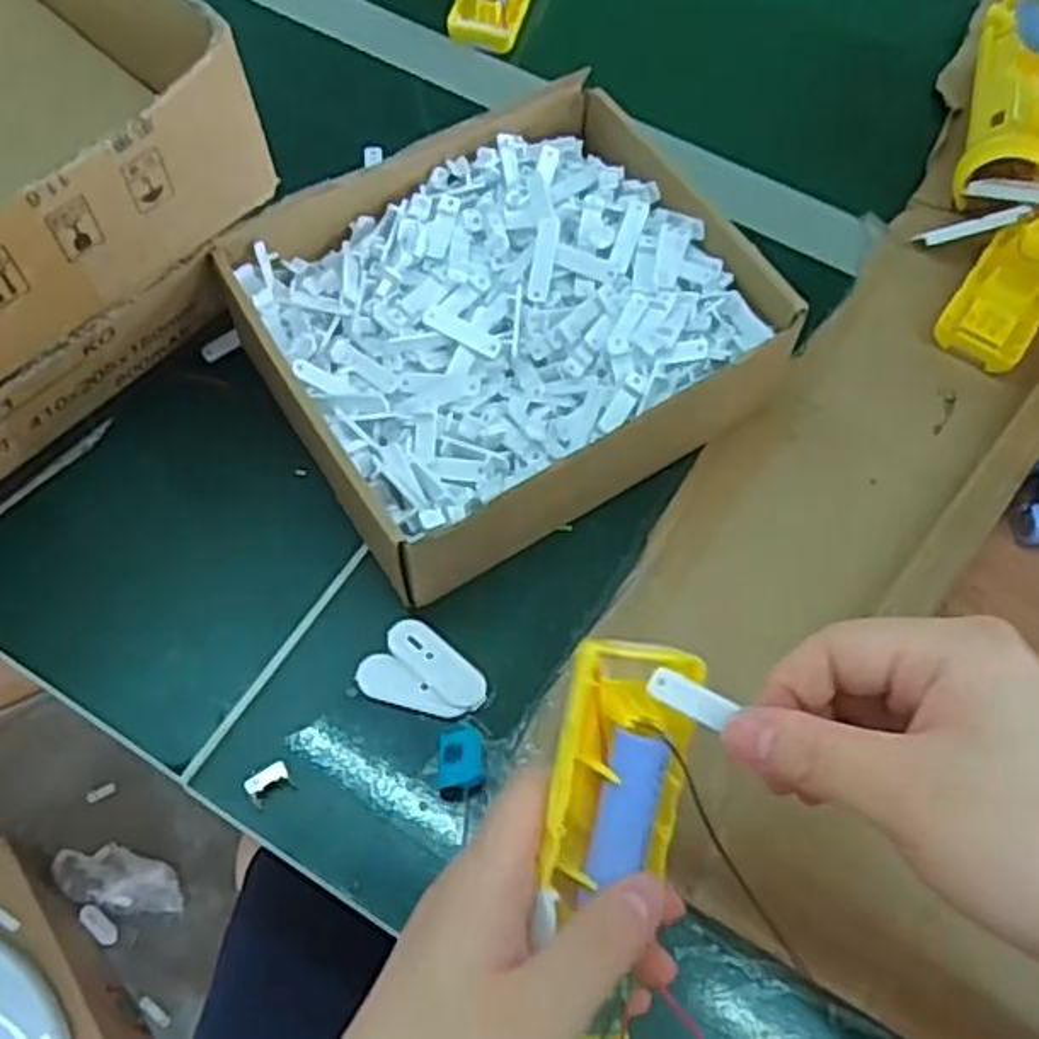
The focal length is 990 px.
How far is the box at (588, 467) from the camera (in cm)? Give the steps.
Opposite edges: (307, 453), (720, 213)
True span ≈ 22.3 cm
Apparent span = sqrt((720 - 307)^2 + (453 - 213)^2) = 478 px
Distance from the camera = focal length * true span / apparent span = 990 * 22.3 / 478 = 46.2 cm
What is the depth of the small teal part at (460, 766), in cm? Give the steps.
Opposite edges: (459, 722), (461, 800)
True span ≈ 3.1 cm
Apparent span = sqrt((461 - 459)^2 + (800 - 722)^2) = 78 px
Distance from the camera = focal length * true span / apparent span = 990 * 3.1 / 78 = 39.3 cm
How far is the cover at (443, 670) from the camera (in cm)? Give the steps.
Opposite edges: (393, 625), (483, 704)
True span ≈ 5.1 cm
Apparent span = sqrt((483 - 393)^2 + (704 - 625)^2) = 120 px
Distance from the camera = focal length * true span / apparent span = 990 * 5.1 / 120 = 42.1 cm
